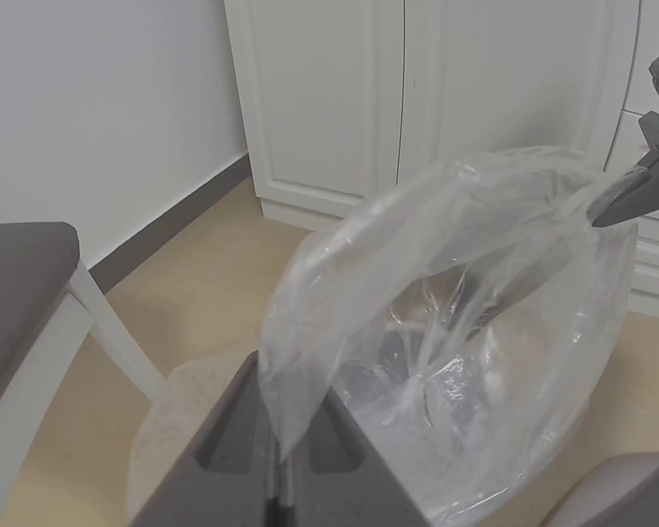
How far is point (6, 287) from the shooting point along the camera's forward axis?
14.1cm

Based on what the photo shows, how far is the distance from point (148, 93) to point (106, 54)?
152 mm

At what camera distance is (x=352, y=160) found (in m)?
0.659

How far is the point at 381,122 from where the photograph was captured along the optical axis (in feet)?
1.878

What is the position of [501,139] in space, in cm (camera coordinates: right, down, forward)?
(32.4, -21.1, 50.5)

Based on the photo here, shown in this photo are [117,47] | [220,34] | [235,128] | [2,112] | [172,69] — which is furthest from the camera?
[235,128]

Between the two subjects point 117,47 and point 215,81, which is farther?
point 215,81

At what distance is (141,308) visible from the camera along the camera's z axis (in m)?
0.667

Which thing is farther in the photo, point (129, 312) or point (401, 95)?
point (129, 312)

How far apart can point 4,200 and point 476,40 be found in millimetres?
921

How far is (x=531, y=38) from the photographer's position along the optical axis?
368mm

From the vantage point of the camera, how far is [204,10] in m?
0.633

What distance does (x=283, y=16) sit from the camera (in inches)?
18.85

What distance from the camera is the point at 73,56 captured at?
390 mm

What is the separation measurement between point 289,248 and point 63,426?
669 millimetres

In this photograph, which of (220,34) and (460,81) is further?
(220,34)

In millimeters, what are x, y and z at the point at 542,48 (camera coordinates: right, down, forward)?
(365, -318, 371)

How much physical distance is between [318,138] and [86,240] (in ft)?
2.002

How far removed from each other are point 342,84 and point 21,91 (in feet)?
2.125

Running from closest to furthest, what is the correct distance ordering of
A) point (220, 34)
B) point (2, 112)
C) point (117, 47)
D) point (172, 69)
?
point (2, 112)
point (117, 47)
point (172, 69)
point (220, 34)

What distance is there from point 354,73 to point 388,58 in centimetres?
7.5

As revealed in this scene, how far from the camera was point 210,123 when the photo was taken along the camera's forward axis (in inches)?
33.00

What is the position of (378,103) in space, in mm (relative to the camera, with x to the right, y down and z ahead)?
(104, -306, 547)
